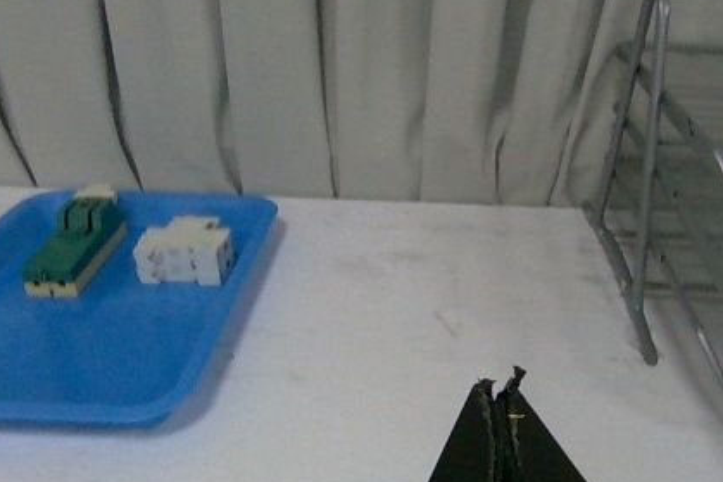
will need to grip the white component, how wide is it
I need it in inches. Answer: 3.3
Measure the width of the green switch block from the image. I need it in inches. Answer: 2.2
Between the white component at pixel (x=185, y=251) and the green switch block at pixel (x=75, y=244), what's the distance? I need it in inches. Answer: 4.1
